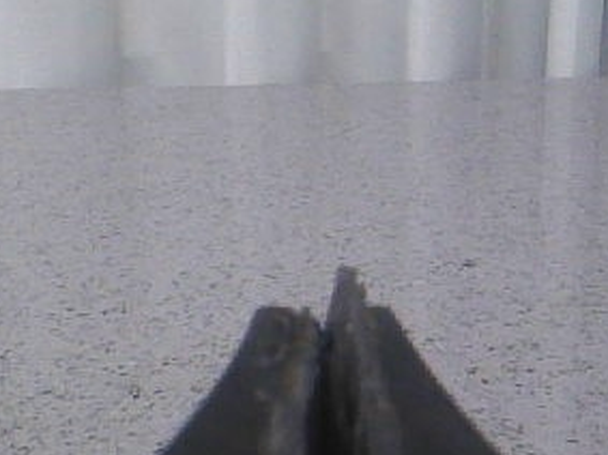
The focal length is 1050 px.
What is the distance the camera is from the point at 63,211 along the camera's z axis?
515 millimetres

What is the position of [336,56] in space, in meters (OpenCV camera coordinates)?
(0.024, -0.128, 0.782)

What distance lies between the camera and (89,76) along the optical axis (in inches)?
30.01

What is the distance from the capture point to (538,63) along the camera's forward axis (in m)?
0.775

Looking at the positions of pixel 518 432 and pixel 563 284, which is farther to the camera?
pixel 563 284

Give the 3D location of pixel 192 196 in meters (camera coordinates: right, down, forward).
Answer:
(-0.056, -0.016, 0.531)

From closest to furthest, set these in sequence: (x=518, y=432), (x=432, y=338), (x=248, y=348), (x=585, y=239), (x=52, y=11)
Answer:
(x=248, y=348), (x=518, y=432), (x=432, y=338), (x=585, y=239), (x=52, y=11)

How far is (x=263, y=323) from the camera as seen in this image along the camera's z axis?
0.386 feet

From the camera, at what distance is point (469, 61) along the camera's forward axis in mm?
771

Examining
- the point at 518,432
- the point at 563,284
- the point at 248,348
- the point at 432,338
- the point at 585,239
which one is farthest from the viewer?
the point at 585,239

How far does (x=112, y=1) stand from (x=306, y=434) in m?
0.702

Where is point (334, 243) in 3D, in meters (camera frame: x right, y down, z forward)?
(0.013, 0.007, 0.465)

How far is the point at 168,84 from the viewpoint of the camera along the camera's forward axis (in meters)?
0.775

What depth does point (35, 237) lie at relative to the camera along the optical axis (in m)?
0.481

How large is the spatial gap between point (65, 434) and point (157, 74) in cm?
48.3

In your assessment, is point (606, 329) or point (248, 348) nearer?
point (248, 348)

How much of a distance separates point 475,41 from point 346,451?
700 millimetres

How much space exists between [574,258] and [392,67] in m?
0.358

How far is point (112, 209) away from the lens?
1.695 feet

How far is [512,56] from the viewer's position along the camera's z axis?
0.778 m

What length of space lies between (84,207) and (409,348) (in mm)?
426

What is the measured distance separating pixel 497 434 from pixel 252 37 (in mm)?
483

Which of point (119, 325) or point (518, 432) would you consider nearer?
point (518, 432)
